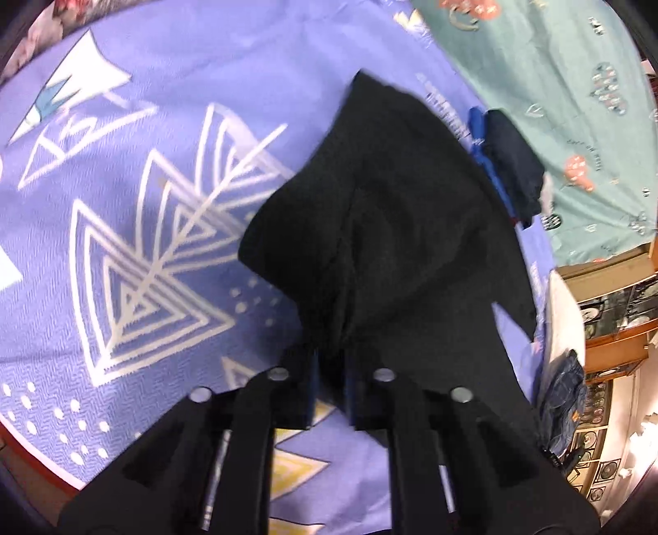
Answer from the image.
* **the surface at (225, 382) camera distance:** 4.2 inches.
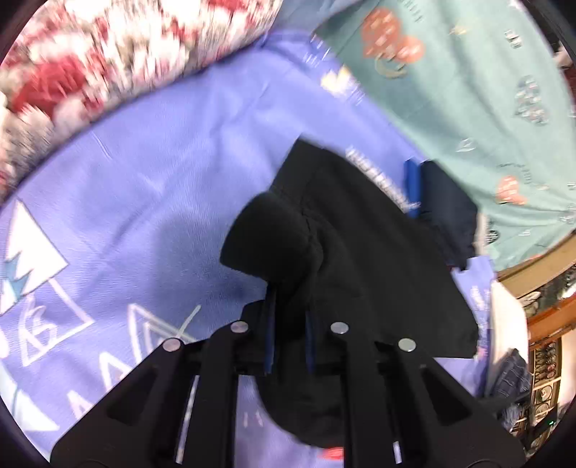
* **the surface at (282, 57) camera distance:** 14.1 inches.
